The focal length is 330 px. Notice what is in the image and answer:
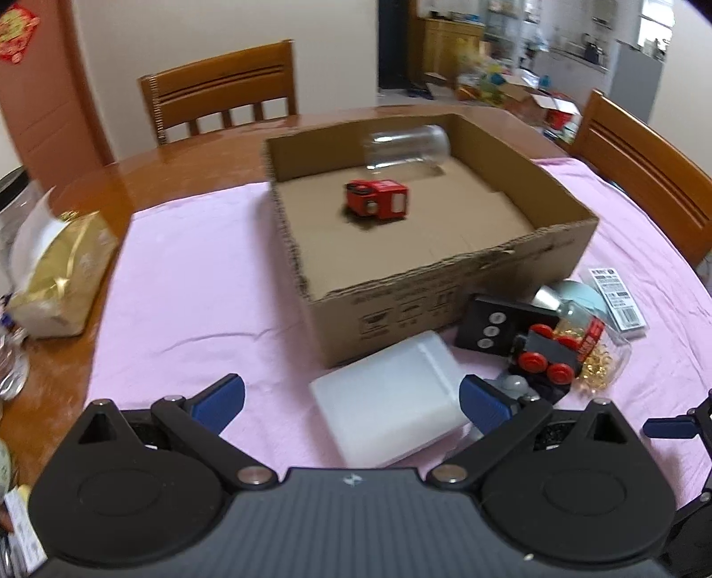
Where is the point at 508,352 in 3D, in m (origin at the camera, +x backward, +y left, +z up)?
(-0.226, -0.117, -0.040)

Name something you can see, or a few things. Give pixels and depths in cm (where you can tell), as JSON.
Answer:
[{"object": "white plastic box", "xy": [391, 400], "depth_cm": 17.2}, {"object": "gold tissue pack", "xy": [58, 271]}, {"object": "red toy car", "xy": [378, 206], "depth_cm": 29.0}, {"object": "clear jar", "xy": [406, 149]}, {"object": "open cardboard box", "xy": [444, 285], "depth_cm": 19.9}]

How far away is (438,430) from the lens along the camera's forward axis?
6.55 inches

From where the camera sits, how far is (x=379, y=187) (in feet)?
0.950

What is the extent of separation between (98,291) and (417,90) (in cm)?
362.6

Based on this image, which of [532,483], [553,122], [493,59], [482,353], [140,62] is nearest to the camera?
[532,483]

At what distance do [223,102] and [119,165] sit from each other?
1.032ft

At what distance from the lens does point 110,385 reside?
213mm

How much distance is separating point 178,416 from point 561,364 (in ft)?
0.671

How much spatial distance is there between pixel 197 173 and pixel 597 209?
0.566 metres

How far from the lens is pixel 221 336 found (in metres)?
0.246

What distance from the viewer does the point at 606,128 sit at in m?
0.452

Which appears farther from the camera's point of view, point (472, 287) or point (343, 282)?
point (343, 282)

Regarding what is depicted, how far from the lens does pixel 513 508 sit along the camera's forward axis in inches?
1.71

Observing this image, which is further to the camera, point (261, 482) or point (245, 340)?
point (245, 340)

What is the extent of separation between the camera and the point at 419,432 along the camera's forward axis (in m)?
0.164

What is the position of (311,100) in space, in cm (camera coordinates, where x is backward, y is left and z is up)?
(-181.3, 25.2, 124.8)

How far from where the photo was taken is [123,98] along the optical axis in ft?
4.503
